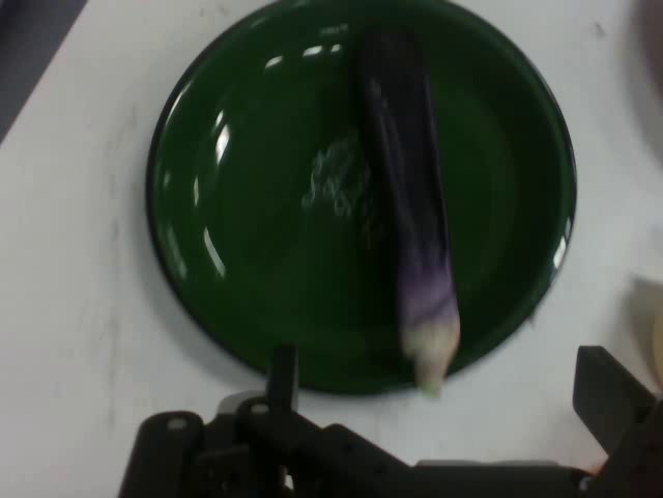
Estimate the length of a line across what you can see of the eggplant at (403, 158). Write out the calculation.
Physical size ≈ 19.4 cm
Edge pixels: (385, 31), (437, 392)
Apparent size = √((437 − 385)² + (392 − 31)²) = 365 px
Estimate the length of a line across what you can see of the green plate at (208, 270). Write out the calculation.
Physical size ≈ 22.3 cm
Edge pixels: (146, 197), (575, 197)
Apparent size = 575 − 146 = 429 px
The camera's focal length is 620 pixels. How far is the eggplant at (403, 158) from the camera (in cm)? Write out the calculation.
Distance from the camera = focal length × physical size / apparent size = 620 × 19.4 / 365 = 33.0 cm
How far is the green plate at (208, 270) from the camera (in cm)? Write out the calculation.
Distance from the camera = focal length × physical size / apparent size = 620 × 22.3 / 429 = 32.2 cm
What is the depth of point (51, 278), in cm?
35.2
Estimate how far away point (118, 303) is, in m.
0.346
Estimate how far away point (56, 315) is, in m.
0.346
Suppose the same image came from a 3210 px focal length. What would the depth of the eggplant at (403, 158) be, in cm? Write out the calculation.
Distance from the camera = focal length × physical size / apparent size = 3210 × 19.4 / 365 = 170.6 cm
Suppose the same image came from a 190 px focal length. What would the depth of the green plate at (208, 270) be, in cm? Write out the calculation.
Distance from the camera = focal length × physical size / apparent size = 190 × 22.3 / 429 = 9.9 cm
